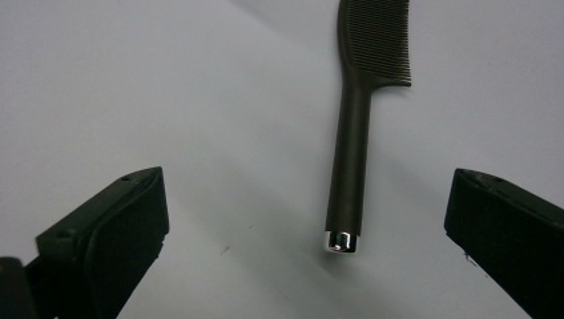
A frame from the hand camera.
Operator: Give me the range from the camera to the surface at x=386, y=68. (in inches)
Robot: 7.4 inches.
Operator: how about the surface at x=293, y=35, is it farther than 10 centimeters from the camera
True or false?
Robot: True.
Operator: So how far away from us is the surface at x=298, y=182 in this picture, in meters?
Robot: 0.175 meters.
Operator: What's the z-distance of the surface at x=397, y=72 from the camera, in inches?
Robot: 7.5 inches.
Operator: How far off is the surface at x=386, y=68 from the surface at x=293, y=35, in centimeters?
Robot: 7.0 centimeters.
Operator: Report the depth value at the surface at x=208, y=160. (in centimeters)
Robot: 17.9 centimeters.
